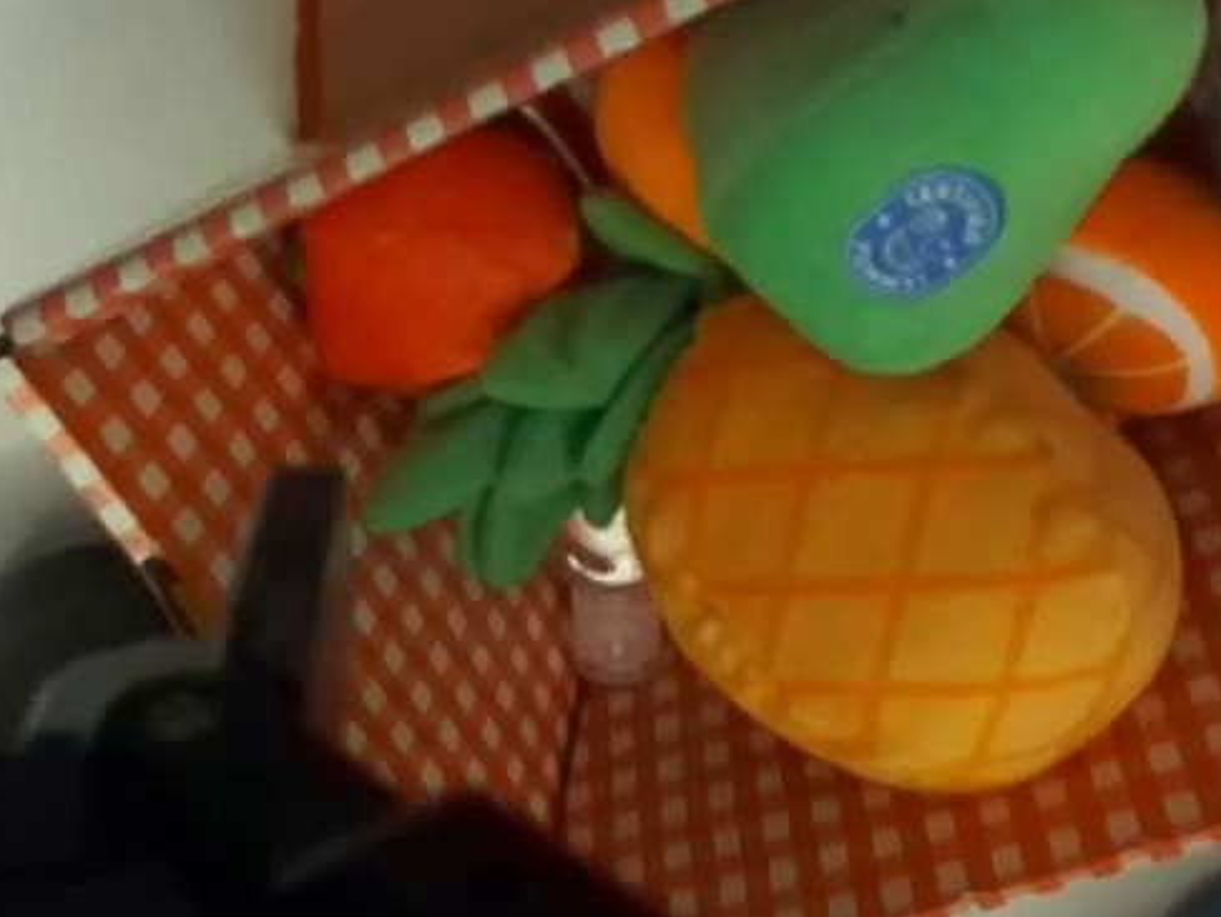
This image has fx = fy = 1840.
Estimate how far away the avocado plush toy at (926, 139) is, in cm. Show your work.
Actual size ≈ 8.0 cm
Endpoints: (711, 247), (1201, 3)
Apparent size = √((1201 - 711)² + (247 - 3)²) = 547 px
Distance from the camera = focal length · actual size / apparent size = 1840 · 8.0 / 547 = 26.9 cm
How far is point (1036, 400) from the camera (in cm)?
30.4
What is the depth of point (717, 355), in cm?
31.9
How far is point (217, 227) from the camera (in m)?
0.29
